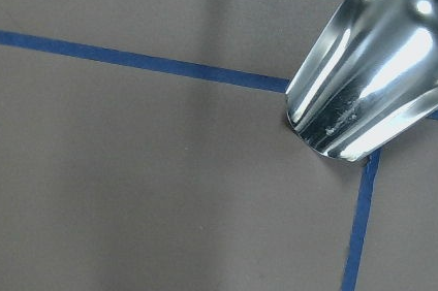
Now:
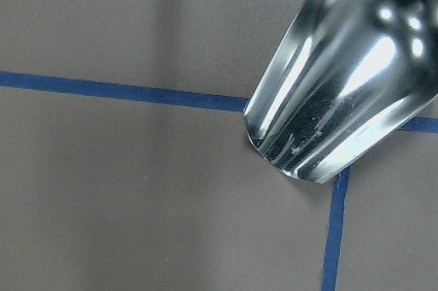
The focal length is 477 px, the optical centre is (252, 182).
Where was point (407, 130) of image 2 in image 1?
[436, 119]
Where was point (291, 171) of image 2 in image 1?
[324, 151]
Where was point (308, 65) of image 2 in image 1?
[348, 52]
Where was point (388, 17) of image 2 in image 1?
[427, 10]
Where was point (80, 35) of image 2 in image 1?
[134, 11]
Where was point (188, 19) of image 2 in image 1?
[237, 2]
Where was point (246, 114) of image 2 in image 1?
[286, 94]
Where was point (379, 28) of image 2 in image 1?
[417, 20]
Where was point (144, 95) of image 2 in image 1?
[190, 71]
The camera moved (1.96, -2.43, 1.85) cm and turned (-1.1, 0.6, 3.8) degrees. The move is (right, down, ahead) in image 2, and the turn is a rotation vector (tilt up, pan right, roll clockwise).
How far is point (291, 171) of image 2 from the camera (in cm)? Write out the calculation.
In image 1: (324, 151)
Lens distortion: small
Corrected for the turn = (324, 151) rotated by (1.1, -0.6, -3.8) degrees = (316, 137)
Disparity in y = 137 - 171 = -34 px
Pixels from centre = 137 - 182 = -45 px
Depth = (focal length * move down - pixels from centre * move ahead) / disparity = (477 * (-2.43) - (-45) * 1.85) / (-34) = (-1159.11 - (-83.25)) / (-34) = -1075.86 / (-34) = 31.6 cm
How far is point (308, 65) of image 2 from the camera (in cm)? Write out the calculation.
In image 1: (348, 52)
Lens distortion: small
Corrected for the turn = (348, 52) rotated by (1.1, -0.6, -3.8) degrees = (334, 36)
Disparity in y = 36 - 65 = -29 px
Pixels from centre = 36 - 182 = -146 px
Depth = (focal length * move down - pixels from centre * move ahead) / disparity = (477 * (-2.43) - (-146) * 1.85) / (-29) = (-1159.11 - (-270.1)) / (-29) = -889.01 / (-29) = 30.7 cm
